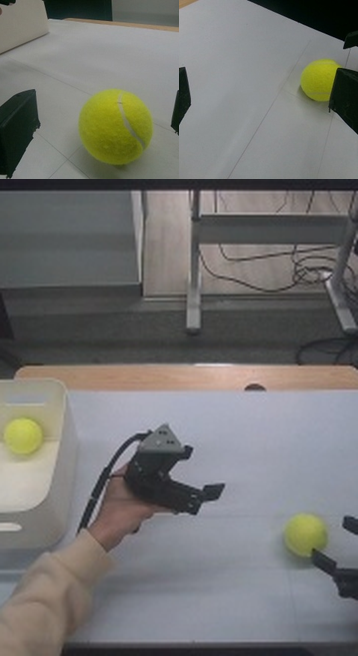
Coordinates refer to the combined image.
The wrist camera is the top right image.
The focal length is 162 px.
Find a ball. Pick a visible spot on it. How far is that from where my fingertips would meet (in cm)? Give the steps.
Where the fingertips would meet: at (256, 82), depth ≈ 10.8 cm
Ball: at (319, 79), depth ≈ 23.2 cm
Forward = object depth - fingertip depth = 23.2 - 10.8 = 12.4 cm
Right of the fingertips ≈ 9.6 cm
Down from the fingertips ≈ -1.0 cm
Straight-line distance = √(forward² + right² + down²) = √(12.4² + 9.6² + (-1.0)²) = 15.7 cm
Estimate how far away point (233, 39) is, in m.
0.343
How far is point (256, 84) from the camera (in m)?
0.275
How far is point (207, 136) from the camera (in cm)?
20.6
